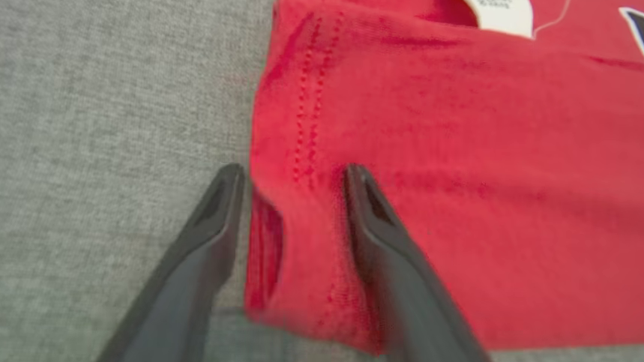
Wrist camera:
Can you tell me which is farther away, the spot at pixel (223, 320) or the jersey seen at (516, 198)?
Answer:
The jersey seen at (516, 198).
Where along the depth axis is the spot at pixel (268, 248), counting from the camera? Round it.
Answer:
About 9 centimeters.
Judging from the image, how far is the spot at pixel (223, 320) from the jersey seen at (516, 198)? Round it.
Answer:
About 8 centimeters.
